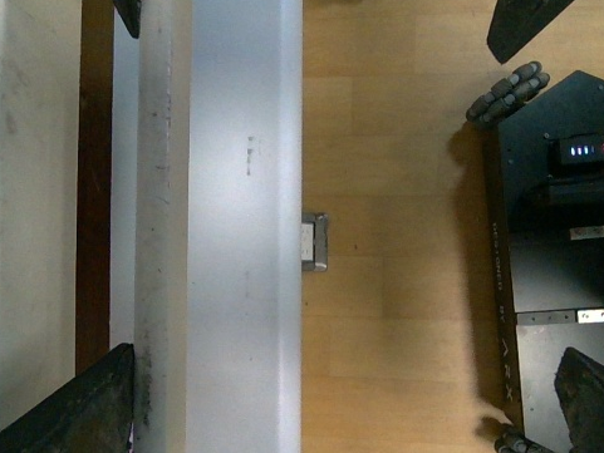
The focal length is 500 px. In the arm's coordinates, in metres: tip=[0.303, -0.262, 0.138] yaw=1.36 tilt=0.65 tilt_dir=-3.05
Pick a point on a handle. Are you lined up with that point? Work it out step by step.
Handle: at (163, 276)
Going straight down, the gripper lands at: (396, 325)
Gap right in the image ≈ -0.032 m
Gap up in the image ≈ 0.019 m
Image right, in the arm's axes = (cos(yaw), sin(yaw)) = (cos(1.36), sin(1.36)) = (0.209, 0.978)
Image up, in the arm's axes = (-sin(yaw), cos(yaw)) = (-0.978, 0.209)
Move = gap right · image right + gap up · image up = -0.032 · (0.209, 0.978) + 0.019 · (-0.978, 0.209) = (-0.025, -0.027) m
Target = tip + move = (0.303, -0.262) + (-0.025, -0.027) = (0.278, -0.289) m
Distance to move = √((-0.025)² + (-0.027)²) = 0.037 m
Lined up (within 0.02 m)? 0.037 ≥ 0.02, so no
